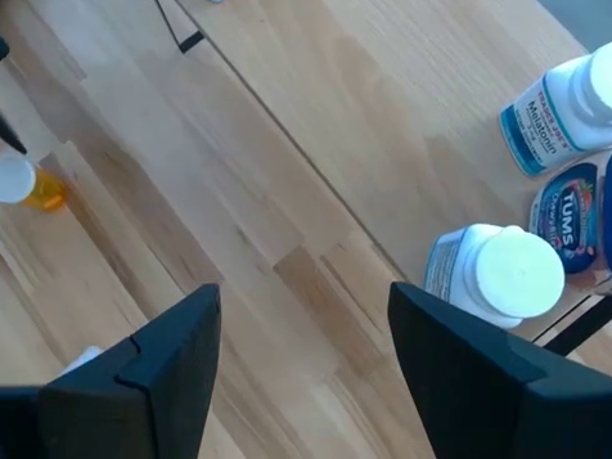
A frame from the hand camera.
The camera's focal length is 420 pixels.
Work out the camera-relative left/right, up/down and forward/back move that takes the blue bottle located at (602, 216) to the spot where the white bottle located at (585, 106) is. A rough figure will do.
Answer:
0 inches left, 2 inches up, 0 inches forward
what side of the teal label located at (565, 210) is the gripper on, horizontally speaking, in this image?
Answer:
left
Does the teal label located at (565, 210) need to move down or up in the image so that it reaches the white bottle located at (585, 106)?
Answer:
up
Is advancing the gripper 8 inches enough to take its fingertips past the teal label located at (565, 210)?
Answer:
yes
